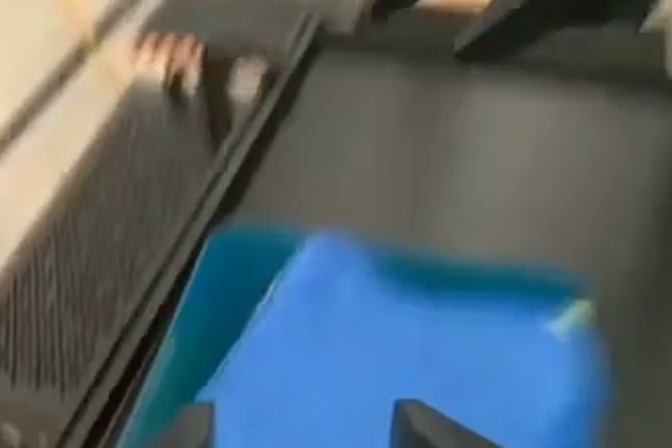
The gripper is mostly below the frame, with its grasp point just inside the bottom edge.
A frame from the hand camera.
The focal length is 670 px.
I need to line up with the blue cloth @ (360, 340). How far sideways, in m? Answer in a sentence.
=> The TCP must translate sideways to align with the blue cloth @ (360, 340), by 0.037 m right.
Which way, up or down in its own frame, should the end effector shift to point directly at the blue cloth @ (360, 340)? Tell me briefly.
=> Move the gripper down.
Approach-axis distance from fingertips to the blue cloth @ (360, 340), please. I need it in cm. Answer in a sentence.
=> The remaining forward travel before the fingers are even with the blue cloth @ (360, 340) is 16.2 cm.
